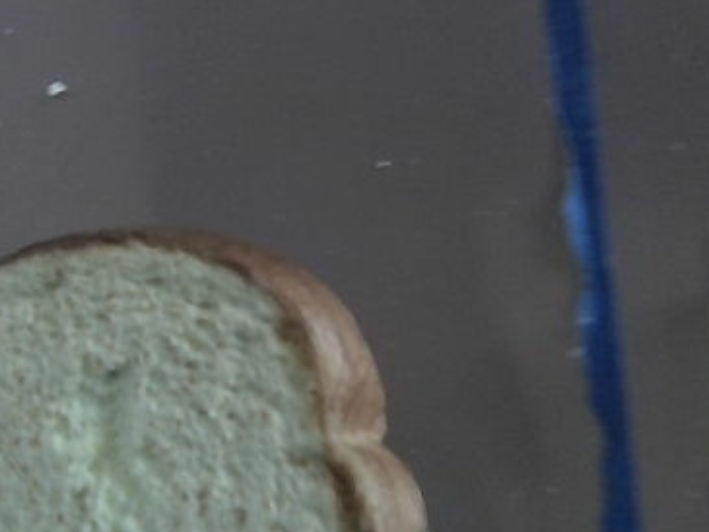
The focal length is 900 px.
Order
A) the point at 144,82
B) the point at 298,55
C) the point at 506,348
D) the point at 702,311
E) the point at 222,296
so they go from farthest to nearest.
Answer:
the point at 144,82
the point at 298,55
the point at 506,348
the point at 702,311
the point at 222,296

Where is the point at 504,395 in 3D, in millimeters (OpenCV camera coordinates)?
(41, 35, 254)

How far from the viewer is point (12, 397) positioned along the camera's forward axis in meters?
0.141

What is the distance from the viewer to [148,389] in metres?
0.132

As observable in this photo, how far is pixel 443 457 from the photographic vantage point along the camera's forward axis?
265 mm

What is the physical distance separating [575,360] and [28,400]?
151 mm

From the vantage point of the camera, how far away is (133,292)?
0.133m

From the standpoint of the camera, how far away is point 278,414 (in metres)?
0.124

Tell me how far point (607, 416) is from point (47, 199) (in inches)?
8.47

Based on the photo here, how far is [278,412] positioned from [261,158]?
17.2 cm

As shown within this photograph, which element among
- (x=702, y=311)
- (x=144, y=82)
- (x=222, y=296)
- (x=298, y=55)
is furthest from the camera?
(x=144, y=82)

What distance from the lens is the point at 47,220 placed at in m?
0.336

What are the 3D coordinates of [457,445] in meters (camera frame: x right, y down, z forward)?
(0.029, 0.051, 0.263)

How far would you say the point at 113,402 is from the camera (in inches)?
5.29

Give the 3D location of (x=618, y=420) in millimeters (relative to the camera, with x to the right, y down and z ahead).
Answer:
(67, 39, 239)

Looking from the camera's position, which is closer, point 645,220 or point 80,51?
point 645,220

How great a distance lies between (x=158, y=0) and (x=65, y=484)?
20.7cm

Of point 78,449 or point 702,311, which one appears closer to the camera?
point 78,449

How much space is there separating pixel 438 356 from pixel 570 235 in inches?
2.04

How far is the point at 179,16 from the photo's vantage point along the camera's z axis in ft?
0.972

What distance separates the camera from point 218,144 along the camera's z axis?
0.964ft

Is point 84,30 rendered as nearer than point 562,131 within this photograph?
No

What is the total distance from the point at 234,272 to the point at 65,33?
9.12 inches
